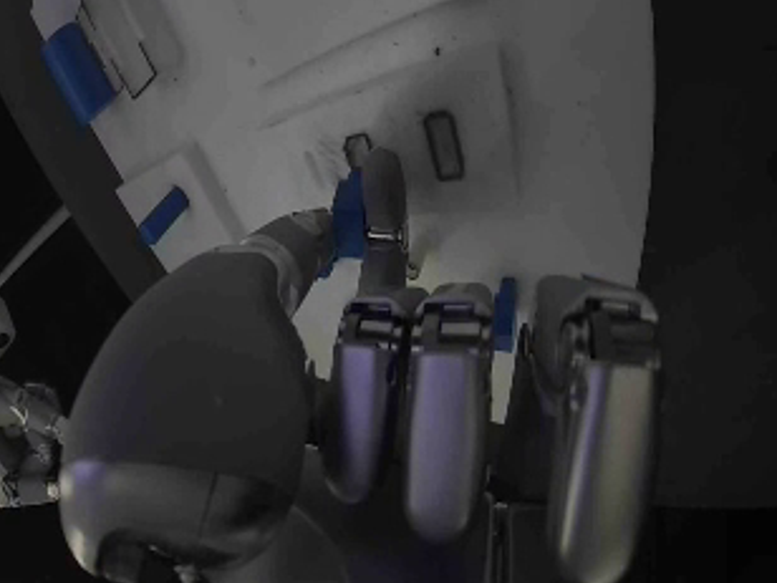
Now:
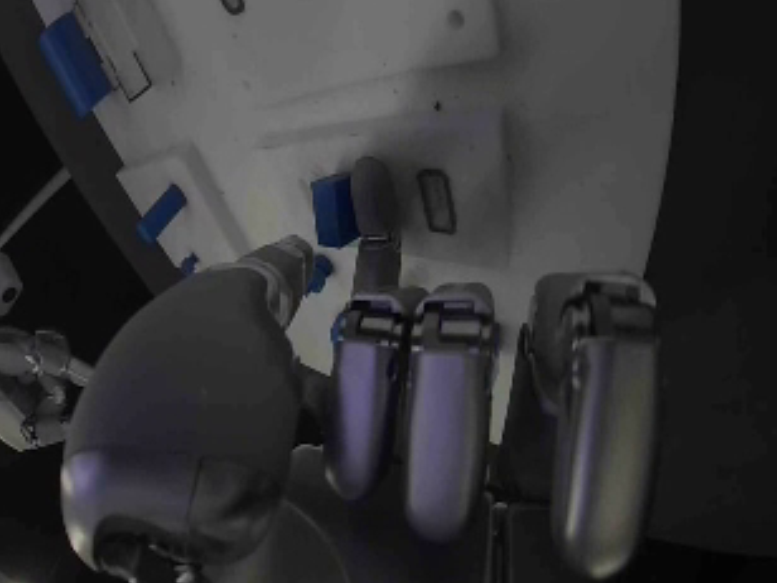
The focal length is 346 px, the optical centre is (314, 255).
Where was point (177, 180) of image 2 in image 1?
[179, 181]
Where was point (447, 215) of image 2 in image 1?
[455, 160]
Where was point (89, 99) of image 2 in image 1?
[90, 106]
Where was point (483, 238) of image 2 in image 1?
[491, 178]
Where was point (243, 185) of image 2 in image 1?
[247, 176]
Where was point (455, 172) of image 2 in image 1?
[460, 111]
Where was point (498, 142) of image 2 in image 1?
[497, 72]
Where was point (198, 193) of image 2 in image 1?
[200, 191]
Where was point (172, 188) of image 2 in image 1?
[174, 190]
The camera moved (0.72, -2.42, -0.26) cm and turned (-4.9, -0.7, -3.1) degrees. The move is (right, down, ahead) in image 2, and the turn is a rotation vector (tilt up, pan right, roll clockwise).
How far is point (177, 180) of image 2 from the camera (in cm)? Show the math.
Match in image 1: (179, 181)
Lens distortion: too large to triangulate
Depth by eye ~ 22.6 cm
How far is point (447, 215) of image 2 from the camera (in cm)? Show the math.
Match in image 1: (455, 160)
Lens distortion: too large to triangulate
Depth by eye ~ 12.0 cm
